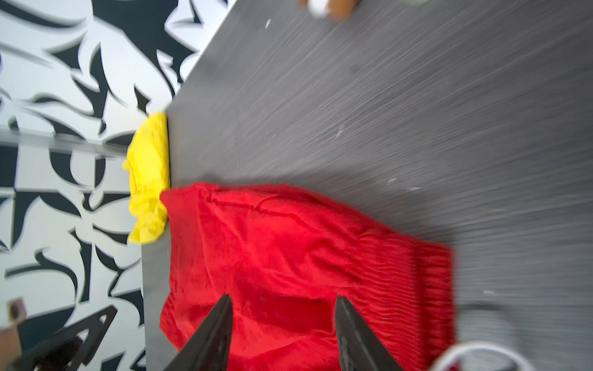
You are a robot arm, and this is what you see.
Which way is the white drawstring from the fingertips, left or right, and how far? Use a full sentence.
Laterally, the white drawstring lies away from the gripper tips by 0.113 metres right.

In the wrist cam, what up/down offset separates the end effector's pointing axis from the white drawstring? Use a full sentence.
Viewed through the wrist-mounted camera, the white drawstring is displaced vertically from the gripper's boresight by 0.072 metres down.

